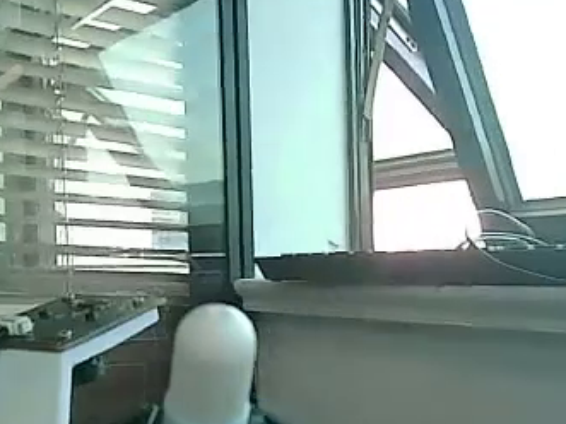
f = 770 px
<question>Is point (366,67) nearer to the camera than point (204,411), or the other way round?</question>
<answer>Point (204,411)</answer>
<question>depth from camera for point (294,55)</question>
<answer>0.923 meters</answer>
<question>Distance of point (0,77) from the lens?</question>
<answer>0.735 meters</answer>
